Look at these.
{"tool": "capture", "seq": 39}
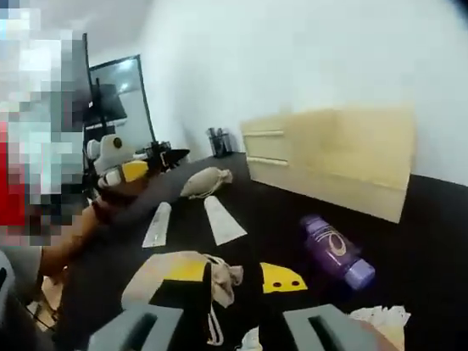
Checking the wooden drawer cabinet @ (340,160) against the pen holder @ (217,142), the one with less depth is the wooden drawer cabinet.
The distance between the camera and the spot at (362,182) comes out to 20.2 centimetres.
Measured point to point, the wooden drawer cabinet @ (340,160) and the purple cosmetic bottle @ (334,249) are 13.8 centimetres apart.
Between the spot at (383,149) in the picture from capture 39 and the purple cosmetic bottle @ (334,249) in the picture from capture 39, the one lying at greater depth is the spot at (383,149) in the picture from capture 39.
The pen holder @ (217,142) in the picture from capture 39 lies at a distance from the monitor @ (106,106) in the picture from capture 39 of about 95.1 centimetres.
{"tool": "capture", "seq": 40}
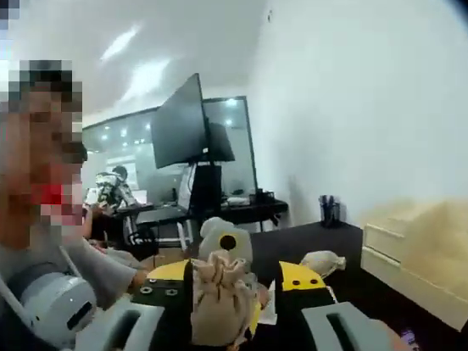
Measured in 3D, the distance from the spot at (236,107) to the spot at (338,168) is 229.9 centimetres.
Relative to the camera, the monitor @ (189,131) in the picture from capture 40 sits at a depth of 76.2 centimetres.
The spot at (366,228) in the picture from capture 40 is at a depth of 31.0 centimetres.
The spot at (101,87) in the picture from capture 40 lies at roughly 195.1 centimetres from the camera.
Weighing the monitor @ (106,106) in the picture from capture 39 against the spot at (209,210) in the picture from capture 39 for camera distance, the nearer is the spot at (209,210) in the picture from capture 39.
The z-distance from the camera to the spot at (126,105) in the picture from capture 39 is 213.3 centimetres.
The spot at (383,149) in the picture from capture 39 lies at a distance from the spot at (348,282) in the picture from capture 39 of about 15.9 centimetres.
